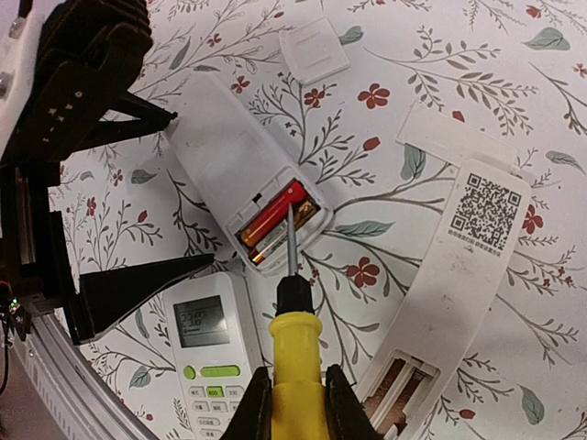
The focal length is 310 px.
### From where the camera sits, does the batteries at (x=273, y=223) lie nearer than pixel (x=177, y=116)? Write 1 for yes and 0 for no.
1

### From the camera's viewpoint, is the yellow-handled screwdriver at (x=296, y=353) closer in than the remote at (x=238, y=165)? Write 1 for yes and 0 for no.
1

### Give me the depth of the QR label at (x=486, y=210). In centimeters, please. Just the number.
11.3

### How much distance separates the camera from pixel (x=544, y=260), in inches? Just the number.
4.6

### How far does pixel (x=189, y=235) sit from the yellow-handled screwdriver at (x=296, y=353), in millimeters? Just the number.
130

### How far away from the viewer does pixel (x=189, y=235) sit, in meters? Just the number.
0.195

